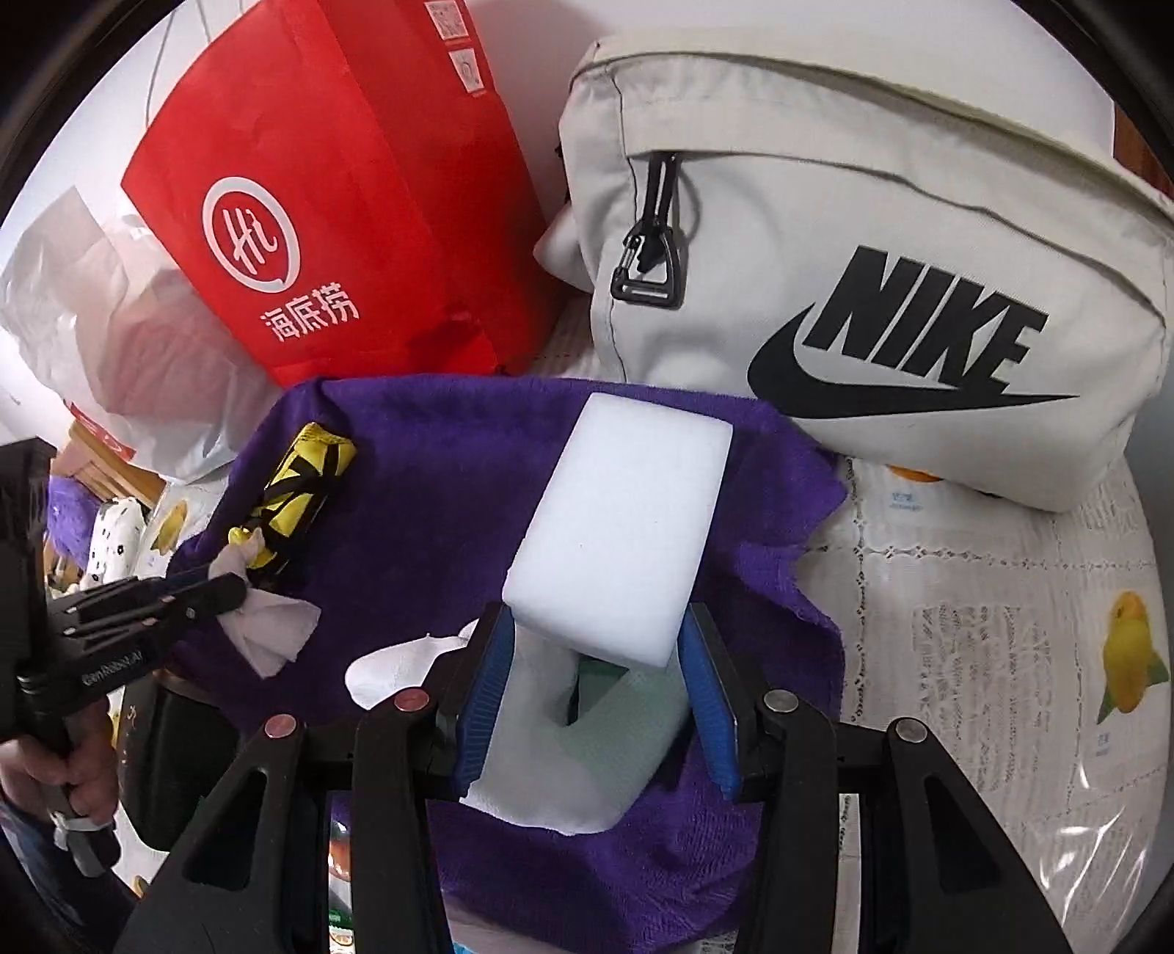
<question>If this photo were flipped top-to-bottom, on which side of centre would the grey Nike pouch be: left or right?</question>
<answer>right</answer>
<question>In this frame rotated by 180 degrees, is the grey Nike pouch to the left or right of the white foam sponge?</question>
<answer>left</answer>
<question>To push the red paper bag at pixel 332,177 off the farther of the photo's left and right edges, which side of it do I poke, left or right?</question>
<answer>left</answer>
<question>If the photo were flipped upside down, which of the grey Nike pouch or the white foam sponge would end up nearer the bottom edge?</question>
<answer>the grey Nike pouch</answer>
